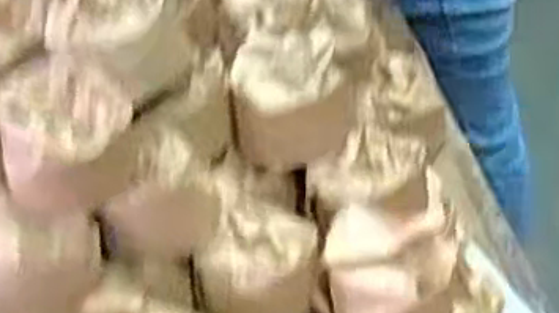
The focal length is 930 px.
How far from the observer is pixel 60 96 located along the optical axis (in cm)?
53.8

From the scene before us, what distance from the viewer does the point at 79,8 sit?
1.888 feet

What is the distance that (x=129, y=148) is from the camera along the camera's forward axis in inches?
22.48

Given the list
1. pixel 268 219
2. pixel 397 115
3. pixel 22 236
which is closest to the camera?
pixel 22 236

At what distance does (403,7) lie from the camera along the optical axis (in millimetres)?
1118

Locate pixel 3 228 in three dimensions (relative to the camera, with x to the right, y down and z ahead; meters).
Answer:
(-0.154, 0.041, 0.524)

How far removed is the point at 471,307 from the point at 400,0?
616 millimetres

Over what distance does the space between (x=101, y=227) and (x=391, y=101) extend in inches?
10.82

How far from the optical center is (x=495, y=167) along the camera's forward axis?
1.338 meters

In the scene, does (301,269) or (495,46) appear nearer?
(301,269)

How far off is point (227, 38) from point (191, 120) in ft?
0.284

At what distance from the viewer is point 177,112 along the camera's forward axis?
59.3 centimetres

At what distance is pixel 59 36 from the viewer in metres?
0.562

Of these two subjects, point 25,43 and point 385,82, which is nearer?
point 25,43

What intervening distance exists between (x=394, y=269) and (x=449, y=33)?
0.675 metres

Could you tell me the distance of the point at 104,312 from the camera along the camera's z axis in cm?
51.0

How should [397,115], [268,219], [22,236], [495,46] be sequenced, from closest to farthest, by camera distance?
[22,236] < [268,219] < [397,115] < [495,46]

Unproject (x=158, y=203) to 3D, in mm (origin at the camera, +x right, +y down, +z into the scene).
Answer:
(-69, 27, 532)

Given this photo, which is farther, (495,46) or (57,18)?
(495,46)

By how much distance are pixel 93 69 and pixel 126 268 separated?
0.117 m

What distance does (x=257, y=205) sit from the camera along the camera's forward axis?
0.588m

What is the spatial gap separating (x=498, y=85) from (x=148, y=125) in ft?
2.523

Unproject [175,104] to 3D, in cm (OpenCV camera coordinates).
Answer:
(-6.5, -3.3, 59.2)
